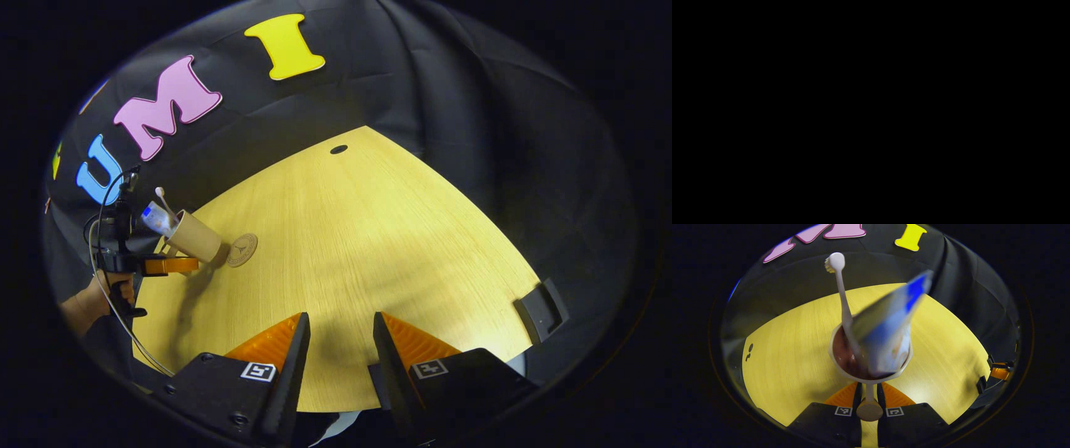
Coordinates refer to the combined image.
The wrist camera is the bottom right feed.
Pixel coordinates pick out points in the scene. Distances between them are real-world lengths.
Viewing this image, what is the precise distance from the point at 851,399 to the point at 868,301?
361 mm

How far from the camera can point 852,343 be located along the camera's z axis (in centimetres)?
9.9

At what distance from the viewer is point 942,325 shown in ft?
1.001

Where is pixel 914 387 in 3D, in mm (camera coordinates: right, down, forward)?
(101, 123, 186)

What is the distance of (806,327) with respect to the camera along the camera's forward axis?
27.9 centimetres

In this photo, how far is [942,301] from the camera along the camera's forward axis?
586 mm

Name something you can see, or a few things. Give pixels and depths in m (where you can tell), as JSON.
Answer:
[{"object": "cup", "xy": [844, 356]}, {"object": "counter", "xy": [796, 348], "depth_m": 0.231}, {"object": "toothpaste", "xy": [889, 327]}, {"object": "toothbrush", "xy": [843, 301]}]

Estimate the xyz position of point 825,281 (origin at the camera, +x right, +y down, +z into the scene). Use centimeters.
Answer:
(-17.7, -25.6, 30.4)

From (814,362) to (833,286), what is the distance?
34.6cm

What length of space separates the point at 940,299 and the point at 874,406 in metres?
0.860

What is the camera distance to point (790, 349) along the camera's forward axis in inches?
8.94

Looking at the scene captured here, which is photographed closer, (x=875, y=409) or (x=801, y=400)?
(x=875, y=409)

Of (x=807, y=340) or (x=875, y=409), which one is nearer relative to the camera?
(x=875, y=409)

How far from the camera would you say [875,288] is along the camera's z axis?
16.54 inches

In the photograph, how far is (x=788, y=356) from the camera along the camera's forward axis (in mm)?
214

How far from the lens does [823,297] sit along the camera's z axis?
14.74 inches

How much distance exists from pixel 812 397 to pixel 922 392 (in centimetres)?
25.4

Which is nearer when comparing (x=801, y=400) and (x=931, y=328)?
(x=801, y=400)
